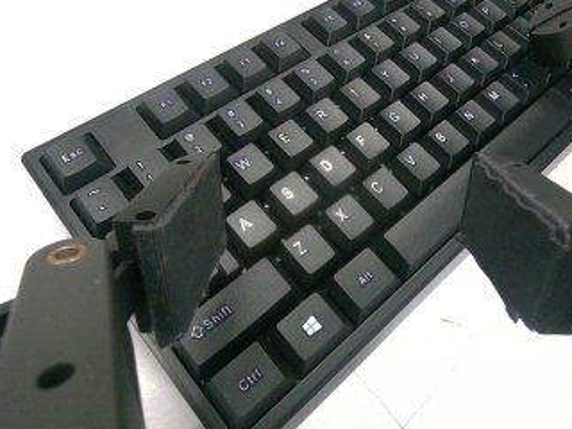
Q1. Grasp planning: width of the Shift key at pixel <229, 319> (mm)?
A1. 18 mm or so.

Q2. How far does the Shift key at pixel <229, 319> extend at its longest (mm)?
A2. 38 mm.

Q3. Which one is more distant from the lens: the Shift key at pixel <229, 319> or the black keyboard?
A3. the black keyboard

